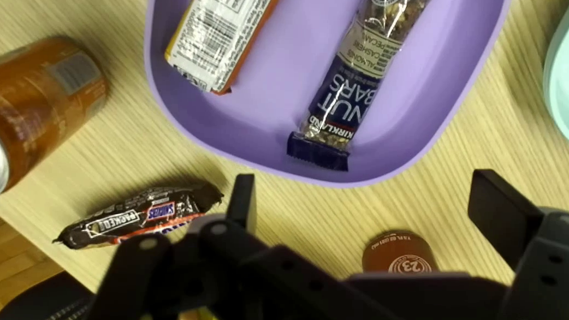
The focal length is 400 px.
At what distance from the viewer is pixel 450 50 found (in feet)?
0.783

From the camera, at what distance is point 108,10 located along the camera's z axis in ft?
0.792

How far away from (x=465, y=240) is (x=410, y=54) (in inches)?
6.47

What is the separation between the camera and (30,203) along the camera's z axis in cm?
31.6

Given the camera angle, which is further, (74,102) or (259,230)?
(259,230)

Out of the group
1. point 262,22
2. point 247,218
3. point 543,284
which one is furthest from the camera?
point 262,22

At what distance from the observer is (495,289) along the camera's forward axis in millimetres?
89

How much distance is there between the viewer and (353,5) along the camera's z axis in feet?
0.765

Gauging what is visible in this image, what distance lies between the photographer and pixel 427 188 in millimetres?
298

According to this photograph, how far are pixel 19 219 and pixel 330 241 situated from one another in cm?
25.0

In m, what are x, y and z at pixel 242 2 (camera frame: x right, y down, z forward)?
(-0.022, -0.083, 0.207)

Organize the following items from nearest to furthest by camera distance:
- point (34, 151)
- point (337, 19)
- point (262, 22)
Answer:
point (34, 151)
point (262, 22)
point (337, 19)

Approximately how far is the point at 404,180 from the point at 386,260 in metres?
0.060

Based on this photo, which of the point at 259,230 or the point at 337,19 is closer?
the point at 337,19

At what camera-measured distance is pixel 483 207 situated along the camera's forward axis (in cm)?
14.7

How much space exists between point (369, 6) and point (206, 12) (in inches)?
3.51

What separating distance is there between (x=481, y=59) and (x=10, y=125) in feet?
0.779

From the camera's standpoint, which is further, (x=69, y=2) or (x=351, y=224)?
(x=351, y=224)

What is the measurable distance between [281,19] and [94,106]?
0.127 meters

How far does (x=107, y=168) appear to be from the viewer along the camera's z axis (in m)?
0.298

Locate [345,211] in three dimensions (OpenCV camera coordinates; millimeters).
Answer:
(48, 40, 311)

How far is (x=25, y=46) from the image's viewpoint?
22.9cm

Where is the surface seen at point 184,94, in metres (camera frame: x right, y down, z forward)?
(-0.064, -0.042, 0.252)
